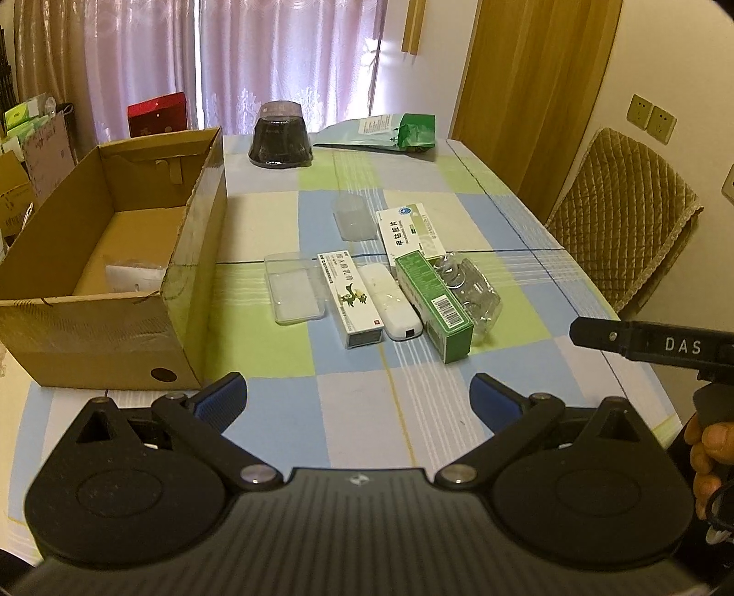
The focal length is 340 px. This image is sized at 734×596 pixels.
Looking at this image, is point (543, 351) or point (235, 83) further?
point (235, 83)

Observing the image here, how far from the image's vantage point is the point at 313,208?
0.515 metres

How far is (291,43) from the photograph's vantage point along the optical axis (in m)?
1.192

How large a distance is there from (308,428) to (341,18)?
1556mm

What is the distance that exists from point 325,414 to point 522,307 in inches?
11.28

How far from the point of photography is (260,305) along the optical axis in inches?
14.54

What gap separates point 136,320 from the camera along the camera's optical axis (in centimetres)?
20.5

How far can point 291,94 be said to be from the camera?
4.489 feet

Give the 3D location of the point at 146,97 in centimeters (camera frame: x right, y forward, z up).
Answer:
(-97.0, 115.1, 89.2)

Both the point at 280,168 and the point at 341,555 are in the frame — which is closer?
the point at 341,555

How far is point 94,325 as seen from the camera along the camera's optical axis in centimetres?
19.9

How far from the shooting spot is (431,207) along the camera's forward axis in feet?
1.830

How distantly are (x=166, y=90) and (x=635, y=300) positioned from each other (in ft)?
6.362

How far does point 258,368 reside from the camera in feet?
1.023

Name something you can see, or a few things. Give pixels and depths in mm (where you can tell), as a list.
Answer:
- clear plastic tray (294, 289)
- table (285, 412): 283 mm
- small clear cup (353, 217)
- cardboard box (104, 274)
- white oblong case (390, 303): 371 mm
- white-and-green medicine box (411, 234): 438 mm

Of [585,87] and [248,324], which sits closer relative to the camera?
[248,324]

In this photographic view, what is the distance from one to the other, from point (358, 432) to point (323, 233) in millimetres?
286

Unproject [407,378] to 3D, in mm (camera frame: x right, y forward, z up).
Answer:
(47, 323, -83)
